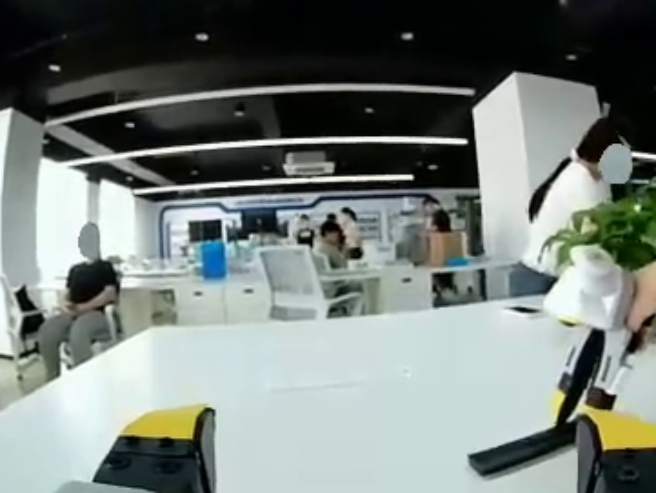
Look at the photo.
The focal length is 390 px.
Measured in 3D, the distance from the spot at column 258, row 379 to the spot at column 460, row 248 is 2.69 m.
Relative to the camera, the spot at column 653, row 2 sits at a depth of 1.59 m.
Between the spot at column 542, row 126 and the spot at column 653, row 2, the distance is 1.55 m.
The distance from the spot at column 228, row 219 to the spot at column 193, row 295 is 2.61 m.
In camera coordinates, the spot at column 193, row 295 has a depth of 2.69 m.
